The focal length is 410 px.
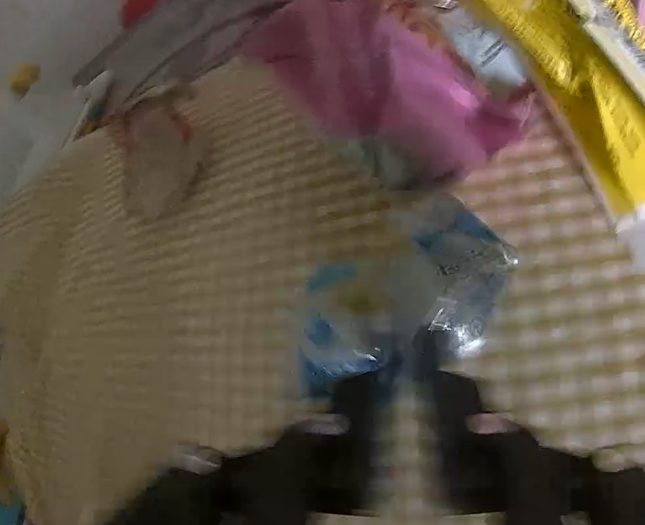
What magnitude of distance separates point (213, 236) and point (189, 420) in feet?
0.34

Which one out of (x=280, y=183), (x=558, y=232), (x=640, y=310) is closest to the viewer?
(x=640, y=310)

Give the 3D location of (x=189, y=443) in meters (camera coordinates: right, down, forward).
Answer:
(-0.074, 0.094, 0.194)

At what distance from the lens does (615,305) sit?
0.12m

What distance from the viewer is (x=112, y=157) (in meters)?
0.35

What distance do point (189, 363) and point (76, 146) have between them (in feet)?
1.04

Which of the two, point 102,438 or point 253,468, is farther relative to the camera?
point 102,438

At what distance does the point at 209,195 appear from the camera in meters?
0.25

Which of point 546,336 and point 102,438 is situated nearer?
point 546,336

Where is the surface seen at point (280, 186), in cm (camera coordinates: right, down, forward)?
(-2.3, -4.0, 21.7)

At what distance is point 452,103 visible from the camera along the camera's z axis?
10.8cm

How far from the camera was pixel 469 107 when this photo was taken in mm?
106

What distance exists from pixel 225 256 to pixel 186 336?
5.0cm

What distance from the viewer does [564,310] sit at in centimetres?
12.7

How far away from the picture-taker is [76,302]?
0.30 metres

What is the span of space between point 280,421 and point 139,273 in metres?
0.15

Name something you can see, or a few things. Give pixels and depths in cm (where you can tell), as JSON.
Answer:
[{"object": "yellow box", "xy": [607, 77], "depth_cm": 9.5}, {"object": "crumpled clear-and-blue plastic wrapper", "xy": [402, 289]}, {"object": "pink bag", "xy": [388, 83], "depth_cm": 11.6}]

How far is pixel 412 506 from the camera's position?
13.1 cm
